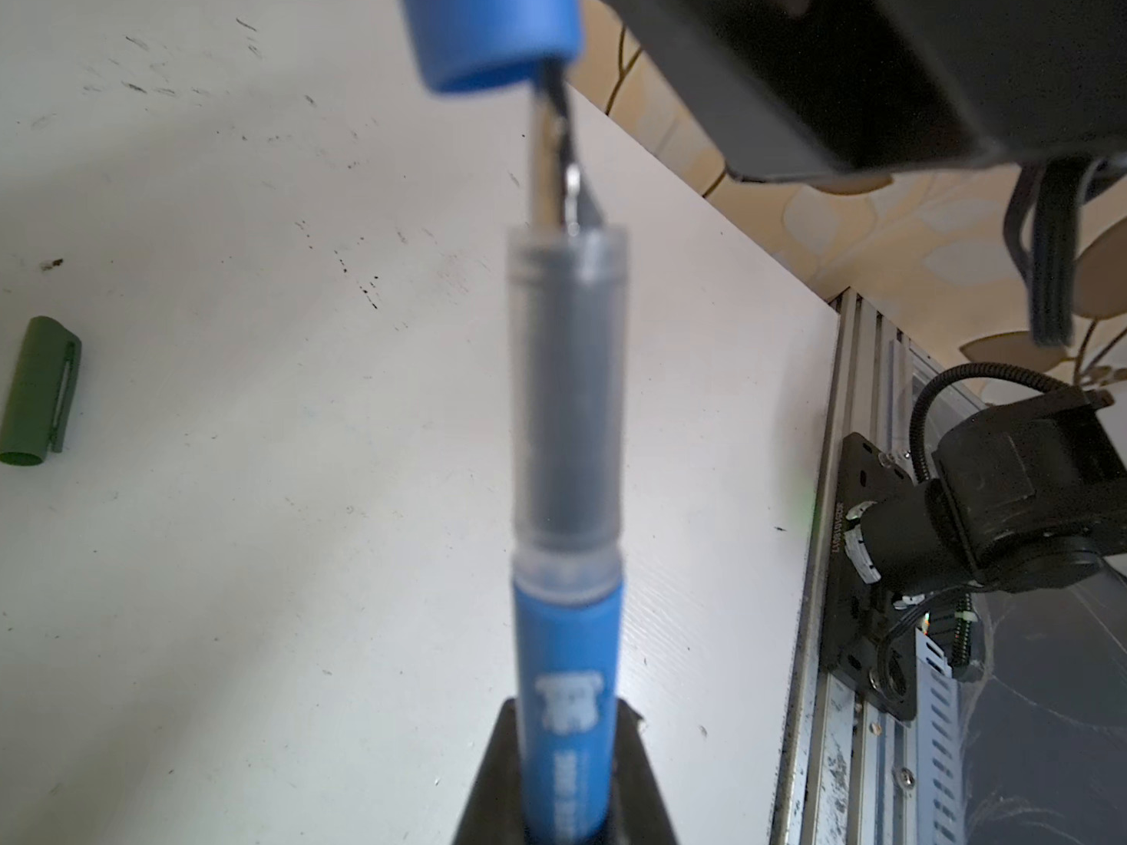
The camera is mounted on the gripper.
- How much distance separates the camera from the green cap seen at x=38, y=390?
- Estimated at 19.6 cm.
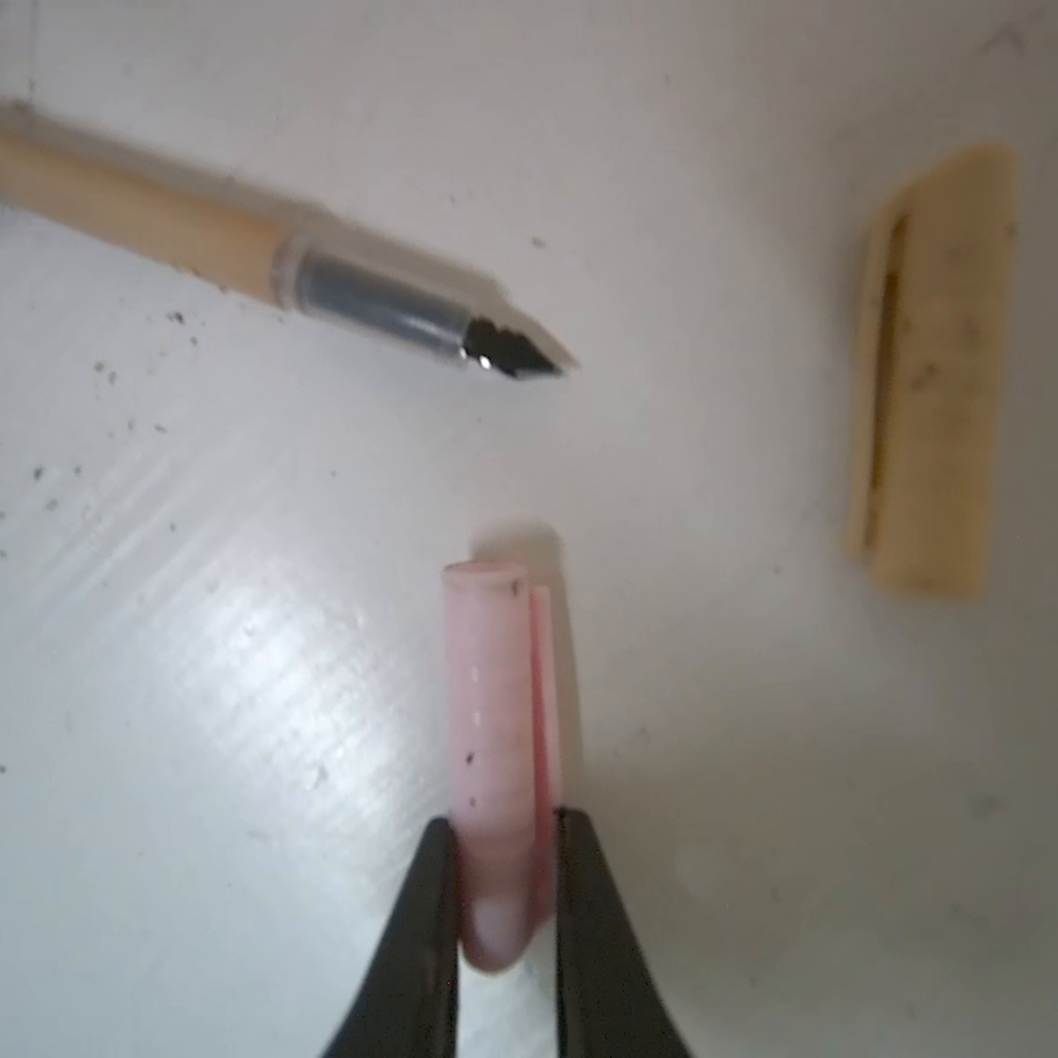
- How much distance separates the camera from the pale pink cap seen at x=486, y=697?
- Estimated at 8.6 cm.
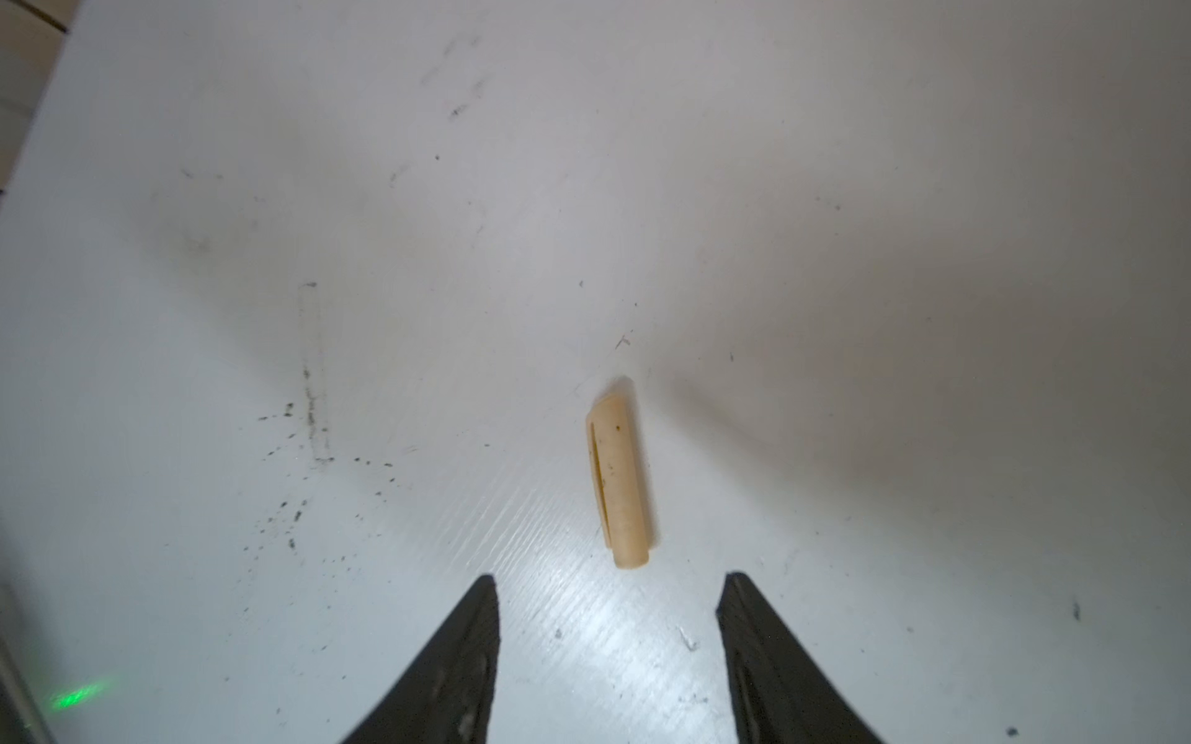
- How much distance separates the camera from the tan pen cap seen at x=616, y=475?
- Estimated at 15.2 cm.
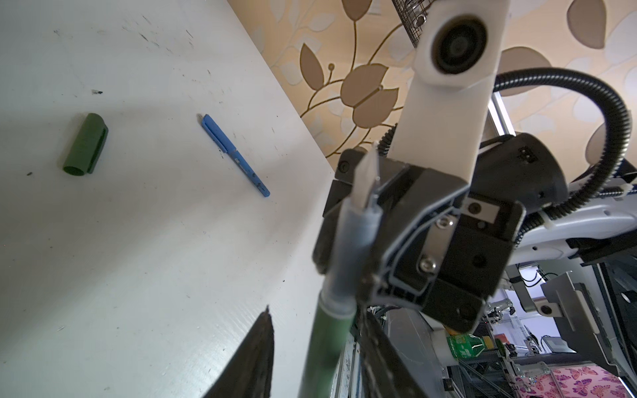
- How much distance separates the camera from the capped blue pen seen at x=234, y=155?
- Estimated at 32.8 cm.
